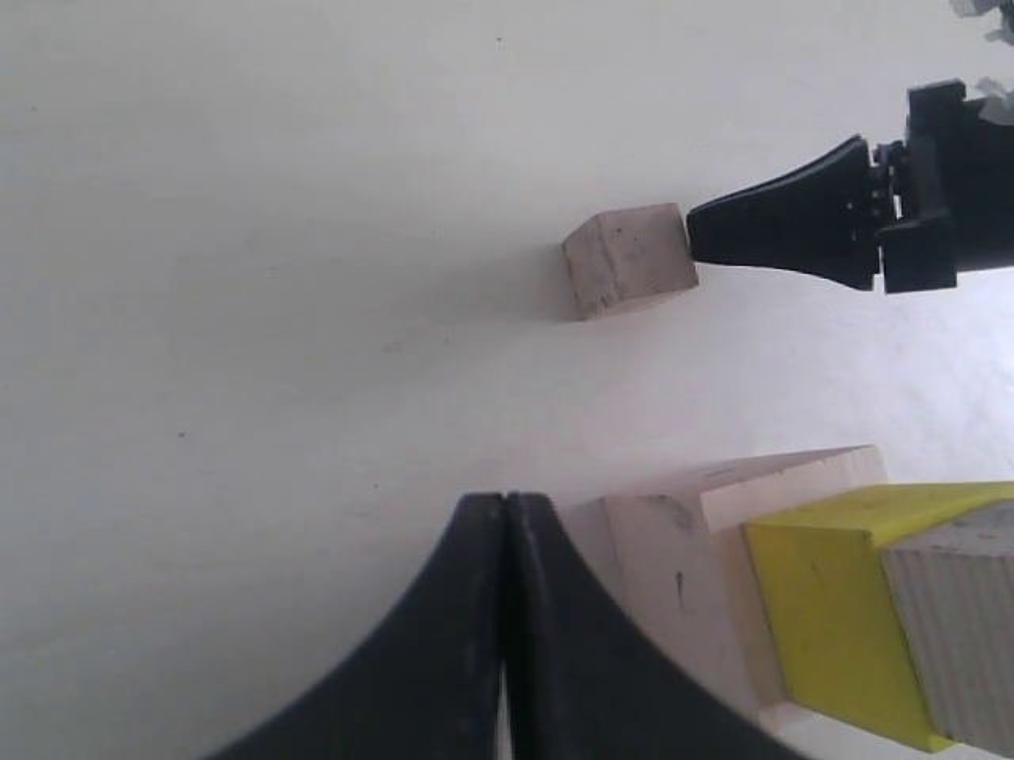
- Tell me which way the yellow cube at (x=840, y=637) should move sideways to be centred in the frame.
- Left
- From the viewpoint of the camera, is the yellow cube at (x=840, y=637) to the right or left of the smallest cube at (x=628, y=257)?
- Right
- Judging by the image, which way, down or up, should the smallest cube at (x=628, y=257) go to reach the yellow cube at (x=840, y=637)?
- Down
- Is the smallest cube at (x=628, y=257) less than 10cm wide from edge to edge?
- Yes
